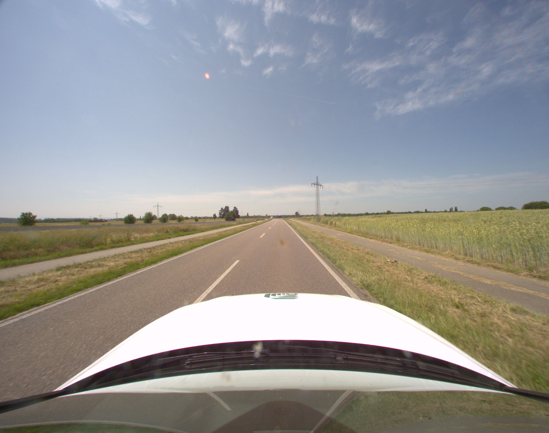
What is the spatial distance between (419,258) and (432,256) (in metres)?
0.84

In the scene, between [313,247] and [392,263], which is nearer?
[392,263]

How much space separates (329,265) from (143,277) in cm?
526

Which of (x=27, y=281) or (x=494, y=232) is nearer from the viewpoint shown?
(x=27, y=281)

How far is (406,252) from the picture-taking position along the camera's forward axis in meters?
10.2

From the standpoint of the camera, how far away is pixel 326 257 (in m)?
7.63

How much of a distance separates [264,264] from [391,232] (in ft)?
41.0

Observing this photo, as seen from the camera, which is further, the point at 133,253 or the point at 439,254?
the point at 133,253

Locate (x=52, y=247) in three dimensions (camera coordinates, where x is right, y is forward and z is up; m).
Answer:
(-12.36, 11.25, -1.74)

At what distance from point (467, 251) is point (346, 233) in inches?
484

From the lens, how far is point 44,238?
443 inches

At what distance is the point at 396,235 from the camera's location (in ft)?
46.7

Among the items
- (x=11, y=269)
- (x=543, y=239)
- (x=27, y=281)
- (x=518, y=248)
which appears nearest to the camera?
(x=27, y=281)

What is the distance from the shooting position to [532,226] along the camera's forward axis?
7.65 metres

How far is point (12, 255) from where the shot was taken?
9304 mm

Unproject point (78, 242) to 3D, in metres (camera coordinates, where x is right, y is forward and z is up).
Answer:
(-12.30, 12.64, -1.68)

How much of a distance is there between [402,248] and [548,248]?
17.0 feet

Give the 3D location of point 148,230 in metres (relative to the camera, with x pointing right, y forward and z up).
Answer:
(-13.29, 21.01, -1.55)

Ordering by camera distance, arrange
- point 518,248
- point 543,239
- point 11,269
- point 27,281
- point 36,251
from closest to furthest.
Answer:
point 27,281 → point 543,239 → point 518,248 → point 11,269 → point 36,251

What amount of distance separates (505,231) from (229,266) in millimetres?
10386

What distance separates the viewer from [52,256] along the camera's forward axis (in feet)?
32.8

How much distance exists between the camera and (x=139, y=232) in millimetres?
19317

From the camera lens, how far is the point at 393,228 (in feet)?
49.6
